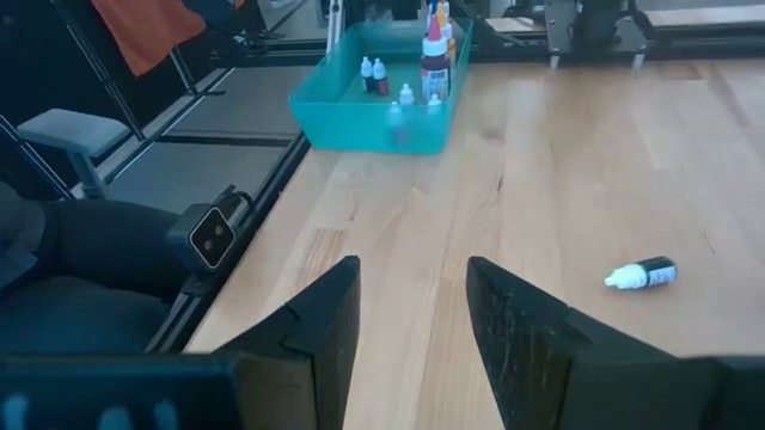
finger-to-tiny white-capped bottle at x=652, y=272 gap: 0.256 m.
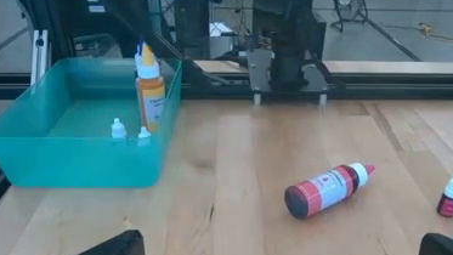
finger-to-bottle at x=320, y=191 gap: 0.295 m.
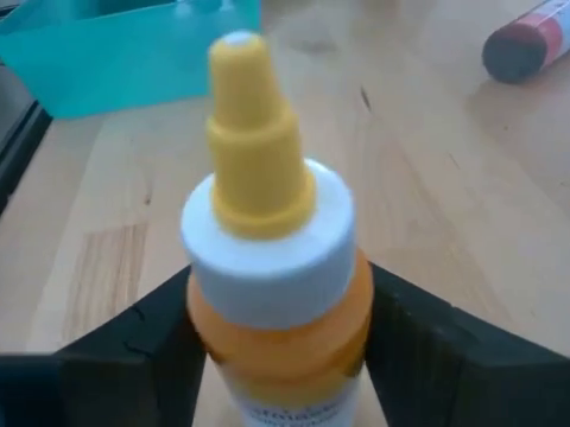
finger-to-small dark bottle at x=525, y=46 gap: 0.218 m.
